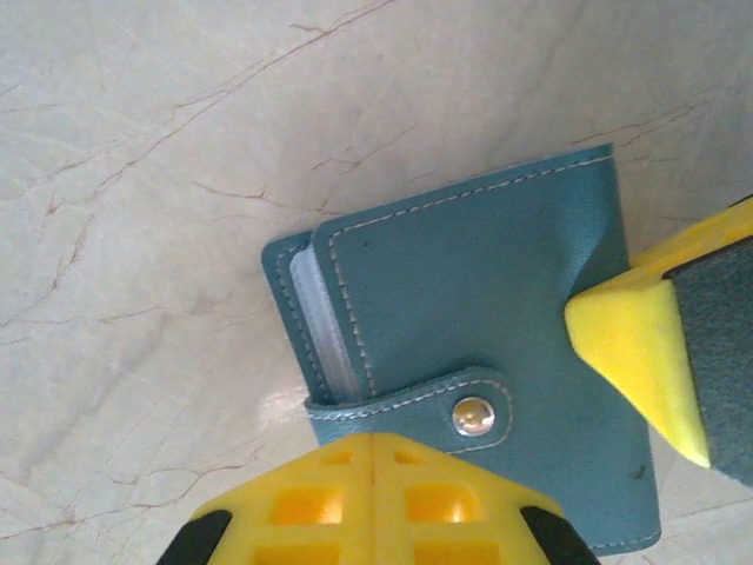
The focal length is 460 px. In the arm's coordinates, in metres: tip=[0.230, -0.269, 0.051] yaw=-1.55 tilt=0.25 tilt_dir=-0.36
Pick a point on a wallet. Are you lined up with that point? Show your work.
Wallet: pixel (421, 303)
Going straight down, the gripper lands at: (367, 421)
Offset right in the picture: about 0.013 m
Offset up in the picture: about 0.028 m
Picture right, in the arm's axes = (cos(yaw), sin(yaw)) = (cos(-1.55), sin(-1.55)) = (0.021, -1.000)
Picture up, in the arm's axes = (-sin(yaw), cos(yaw)) = (1.000, 0.021)
Move = offset right * picture right + offset up * picture up = 0.013 * (0.021, -1.000) + 0.028 * (1.000, 0.021) = (0.028, -0.012) m
New position = tip + move = (0.230, -0.269) + (0.028, -0.012) = (0.258, -0.281) m
Distance to move = sqrt(0.028^2 + (-0.012)^2) = 0.030 m
Lined up (within 0.02 m)? 0.030 >= 0.02, so no
